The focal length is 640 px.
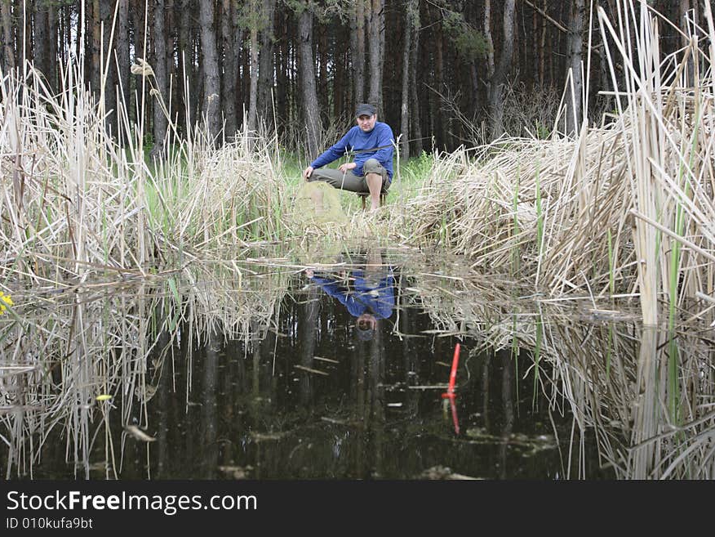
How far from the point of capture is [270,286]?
2572 mm

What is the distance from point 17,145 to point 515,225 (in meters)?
2.00

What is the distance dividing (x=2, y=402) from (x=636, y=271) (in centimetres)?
197

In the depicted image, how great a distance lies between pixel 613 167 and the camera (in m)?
2.18

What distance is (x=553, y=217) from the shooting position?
248cm

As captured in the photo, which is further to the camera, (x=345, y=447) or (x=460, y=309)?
(x=460, y=309)

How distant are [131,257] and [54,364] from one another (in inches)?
57.8

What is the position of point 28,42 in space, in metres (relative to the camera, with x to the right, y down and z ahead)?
(-8.37, -5.72, 16.25)

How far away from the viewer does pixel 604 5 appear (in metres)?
14.9

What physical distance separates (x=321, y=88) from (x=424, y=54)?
2.81 meters

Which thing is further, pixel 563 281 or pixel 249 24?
pixel 249 24

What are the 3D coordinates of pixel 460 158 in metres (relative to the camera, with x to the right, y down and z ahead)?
(0.69, -0.73, 4.27)

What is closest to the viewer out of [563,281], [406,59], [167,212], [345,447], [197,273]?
[345,447]

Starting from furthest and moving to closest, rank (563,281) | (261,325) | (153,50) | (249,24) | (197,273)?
1. (153,50)
2. (249,24)
3. (197,273)
4. (563,281)
5. (261,325)

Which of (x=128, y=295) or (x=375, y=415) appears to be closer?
(x=375, y=415)

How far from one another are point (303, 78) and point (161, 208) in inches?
249

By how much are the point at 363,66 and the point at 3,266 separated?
9.05m

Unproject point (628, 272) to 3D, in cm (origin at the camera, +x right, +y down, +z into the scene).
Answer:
(99, 1, 234)

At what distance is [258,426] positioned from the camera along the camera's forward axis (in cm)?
107

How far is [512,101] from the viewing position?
1155cm

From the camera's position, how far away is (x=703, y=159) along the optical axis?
194 cm

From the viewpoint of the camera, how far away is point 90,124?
2.75m

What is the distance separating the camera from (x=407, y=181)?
21.5 ft
